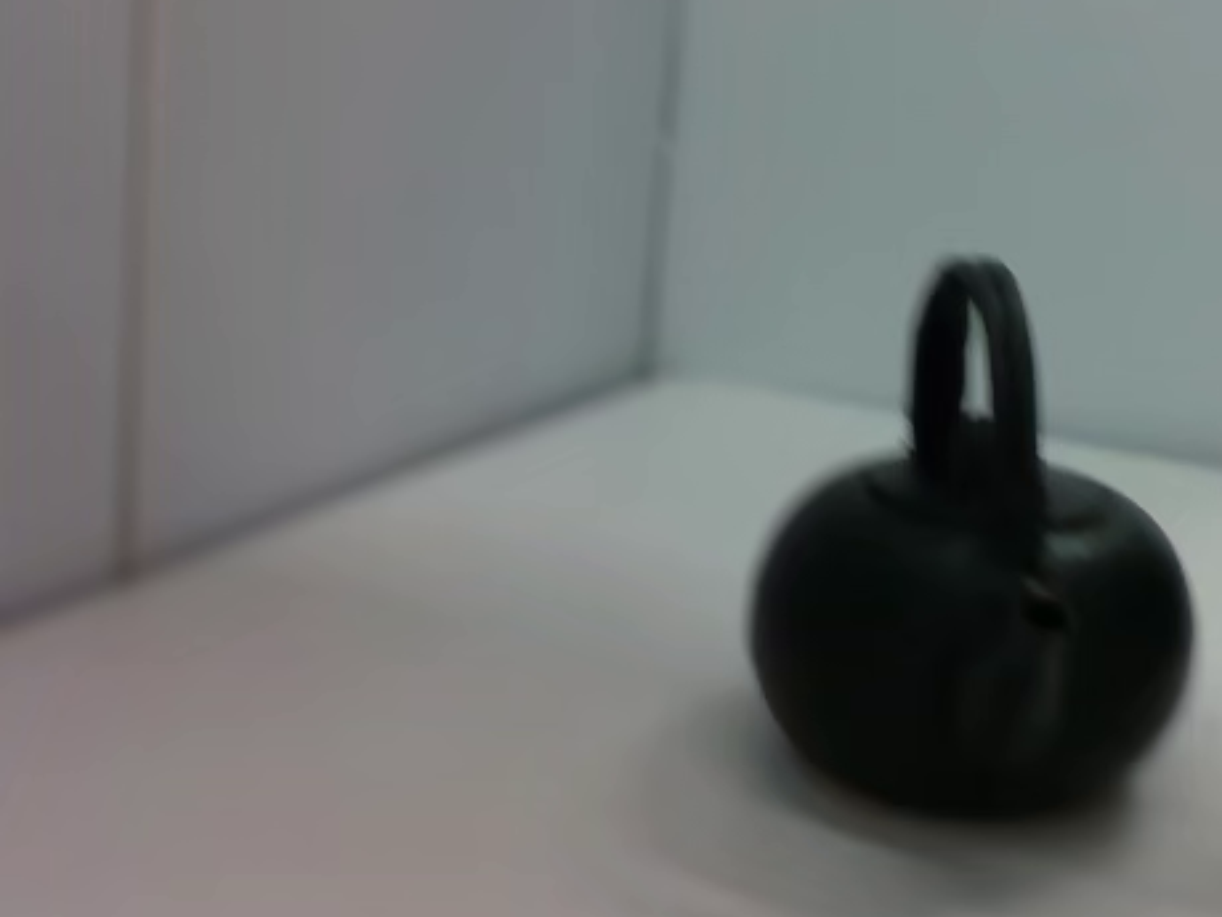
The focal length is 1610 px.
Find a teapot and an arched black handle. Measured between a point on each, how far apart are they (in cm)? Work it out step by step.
Teapot: at (970, 615), depth ≈ 42.1 cm
Arched black handle: at (970, 283), depth ≈ 44.7 cm
Gap in the image plane ≈ 8.7 cm
Depth gap = 44.7 - 42.1 = 2.6 cm
Distance = √(gap in the image plane² + depth gap²) = √(8.7² + 2.6²) = 9.1 cm
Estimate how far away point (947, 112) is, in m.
0.901
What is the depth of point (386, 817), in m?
0.438
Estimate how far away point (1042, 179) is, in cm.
89.0
